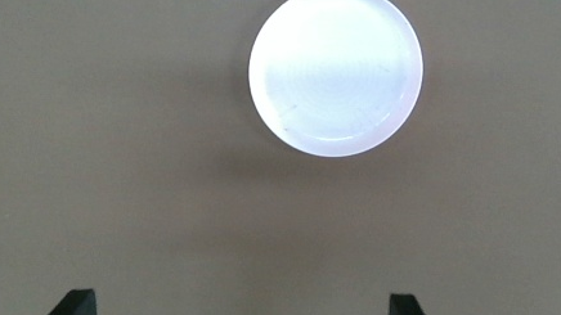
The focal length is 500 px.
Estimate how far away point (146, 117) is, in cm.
56.3
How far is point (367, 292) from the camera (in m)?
0.625
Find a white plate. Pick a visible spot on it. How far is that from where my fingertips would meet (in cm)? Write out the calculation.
Where the fingertips would meet: at (247, 305), depth ≈ 16.4 cm
White plate: at (335, 70), depth ≈ 54.6 cm
Forward = object depth - fingertip depth = 54.6 - 16.4 = 38.2 cm
Right of the fingertips ≈ 7.1 cm
Down from the fingertips ≈ -11.9 cm
Distance = sqrt(forward^2 + right^2 + down^2) = sqrt(38.2^2 + 7.1^2 + (-11.9)^2) = 40.6 cm
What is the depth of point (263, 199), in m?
0.591
